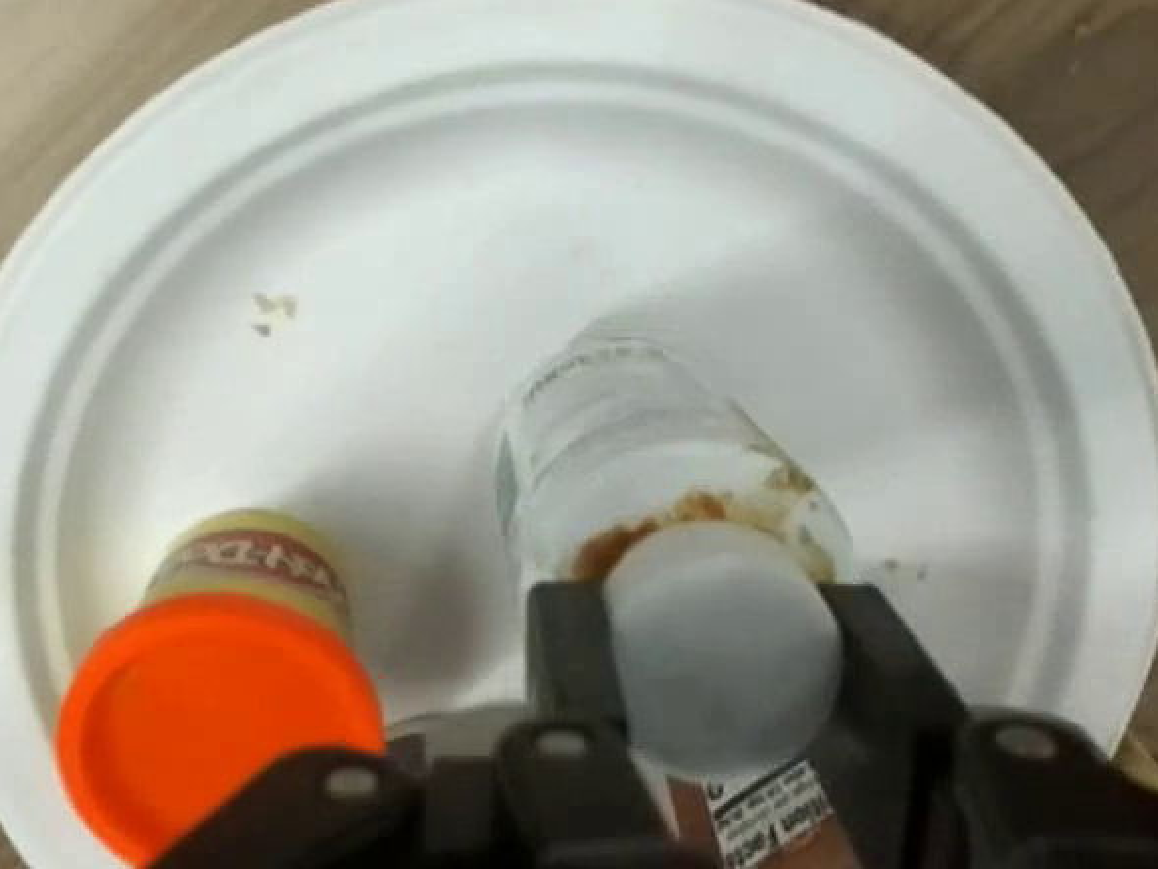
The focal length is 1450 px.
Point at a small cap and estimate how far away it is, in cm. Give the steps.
Location: (216, 683)
Edge pixels: (62, 776), (341, 639)
Size in pixels = sqrt((341 - 62)**2 + (776 - 639)**2) = 311 px
Real size ~ 4.9 cm
Depth = focal length * real size / size in pixels = 1450 * 4.9 / 311 = 22.8 cm
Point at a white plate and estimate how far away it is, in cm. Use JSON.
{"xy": [525, 149], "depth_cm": 24.5}
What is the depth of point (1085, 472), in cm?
25.2
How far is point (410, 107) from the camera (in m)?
0.232
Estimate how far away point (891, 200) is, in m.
0.240
